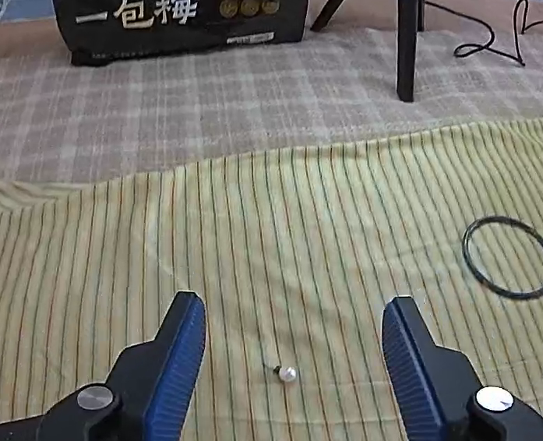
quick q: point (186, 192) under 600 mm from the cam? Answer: Yep
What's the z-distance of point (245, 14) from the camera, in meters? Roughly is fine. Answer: Estimated at 0.41 m.
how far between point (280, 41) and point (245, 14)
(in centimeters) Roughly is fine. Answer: It comes to 5 cm.
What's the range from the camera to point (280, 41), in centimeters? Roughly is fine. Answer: The camera is 44 cm from point (280, 41).
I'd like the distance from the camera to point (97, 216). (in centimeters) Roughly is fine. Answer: Somewhere near 30 cm.
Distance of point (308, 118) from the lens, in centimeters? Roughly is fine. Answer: It's 37 cm away.
